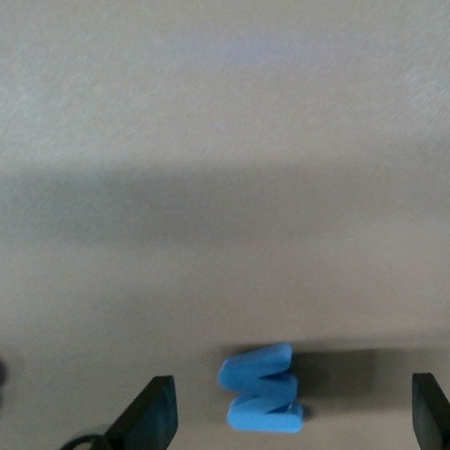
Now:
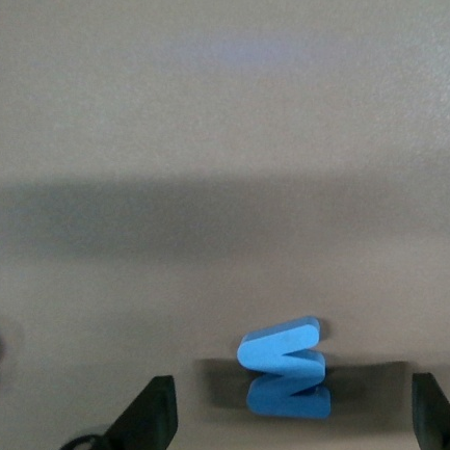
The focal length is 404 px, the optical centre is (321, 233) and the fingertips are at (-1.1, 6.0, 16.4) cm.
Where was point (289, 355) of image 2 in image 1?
[265, 378]
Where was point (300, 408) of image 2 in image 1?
[275, 424]
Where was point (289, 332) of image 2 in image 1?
[265, 357]
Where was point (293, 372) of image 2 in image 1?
[269, 393]
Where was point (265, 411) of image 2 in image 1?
[244, 427]
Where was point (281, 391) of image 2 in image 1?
[258, 409]
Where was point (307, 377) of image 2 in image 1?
[281, 396]
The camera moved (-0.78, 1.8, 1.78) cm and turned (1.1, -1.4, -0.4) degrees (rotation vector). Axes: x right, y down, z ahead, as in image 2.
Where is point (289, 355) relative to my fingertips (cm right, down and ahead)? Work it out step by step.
Match in image 1: (265, 378)
Lens distortion: small
With the camera's turn undone = (265, 378) rotated by (-1.1, 1.4, 0.4) degrees = (274, 386)
Shift in y = 386 - 355 = 31 px
Pixels from centre = 386 - 233 = 153 px
Depth = (focal length × move down - pixels from centre × move ahead) / shift = (404 × 1.8 - 153 × 1.78) / 31 = (727.2 - 272.34) / 31 = 454.86 / 31 = 14.7 cm
Right of the camera = (x - centre x) × depth / focal length = (289 - 321) × 14.7 / 404 = -1.2 cm
Down from the camera = (y - centre y) × depth / focal length = (355 - 233) × 14.7 / 404 = 4.4 cm
Offset = (right, down, depth) - fingertips = (-1.2, 4.4, 14.7) - (-1.1, 6.0, 16.4) = (-0.1, -1.6, -1.7) cm
Is that point where the fingertips would close? maybe
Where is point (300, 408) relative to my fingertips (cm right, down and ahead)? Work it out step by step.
Match in image 1: (275, 424)
Lens distortion: small
With the camera's turn undone = (275, 424) rotated by (-1.1, 1.4, 0.4) degrees = (283, 433)
Shift in y = 433 - 408 = 25 px
Pixels from centre = 433 - 233 = 200 px
Depth = (focal length × move down - pixels from centre × move ahead) / shift = (404 × 1.8 - 200 × 1.78) / 25 = (727.2 - 356) / 25 = 371.2 / 25 = 14.8 cm
Right of the camera = (x - centre x) × depth / focal length = (300 - 321) × 14.8 / 404 = -0.8 cm
Down from the camera = (y - centre y) × depth / focal length = (408 - 233) × 14.8 / 404 = 6.4 cm
Offset = (right, down, depth) - fingertips = (-0.8, 6.4, 14.8) - (-1.1, 6.0, 16.4) = (0.3, 0.4, -1.6) cm
Is that point where the fingertips would close? yes
